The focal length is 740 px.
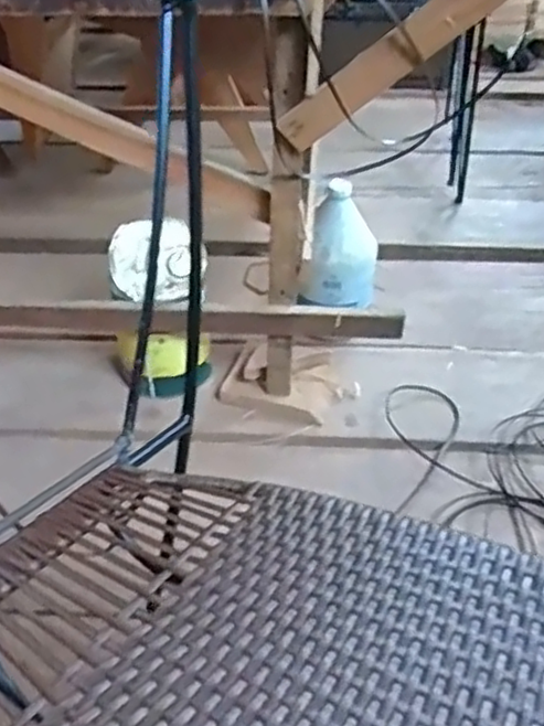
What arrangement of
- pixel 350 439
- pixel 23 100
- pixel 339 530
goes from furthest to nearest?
pixel 350 439 → pixel 23 100 → pixel 339 530

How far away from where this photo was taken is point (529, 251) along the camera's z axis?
1.737 meters

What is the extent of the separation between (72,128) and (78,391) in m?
0.460

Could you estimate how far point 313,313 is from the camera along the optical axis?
1.159 metres

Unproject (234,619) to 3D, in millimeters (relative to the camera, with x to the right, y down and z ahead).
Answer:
(-24, 163, 480)

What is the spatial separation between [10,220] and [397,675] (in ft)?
5.193

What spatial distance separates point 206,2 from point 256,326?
48.9 centimetres

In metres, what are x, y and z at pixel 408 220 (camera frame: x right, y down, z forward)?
(0.335, -0.351, 1.808)

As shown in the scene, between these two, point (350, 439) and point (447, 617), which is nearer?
point (447, 617)

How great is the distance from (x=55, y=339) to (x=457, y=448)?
75.6 cm

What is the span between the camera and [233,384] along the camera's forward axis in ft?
4.268

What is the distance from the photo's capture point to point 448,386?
132.7 cm

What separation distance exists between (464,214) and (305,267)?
866 mm

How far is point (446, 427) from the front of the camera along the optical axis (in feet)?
4.117

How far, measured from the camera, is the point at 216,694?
0.432m

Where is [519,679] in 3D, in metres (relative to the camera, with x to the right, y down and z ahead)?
(0.151, 0.193, 0.467)

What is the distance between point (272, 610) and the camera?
0.491 meters

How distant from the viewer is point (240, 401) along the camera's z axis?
1.282m

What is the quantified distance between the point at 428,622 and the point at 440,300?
1153mm

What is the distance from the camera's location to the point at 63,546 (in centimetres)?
53.7

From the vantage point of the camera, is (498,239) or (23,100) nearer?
(23,100)

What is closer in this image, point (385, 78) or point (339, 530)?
point (339, 530)

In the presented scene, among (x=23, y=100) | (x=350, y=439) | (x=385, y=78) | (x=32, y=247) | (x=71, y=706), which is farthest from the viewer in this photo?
(x=32, y=247)
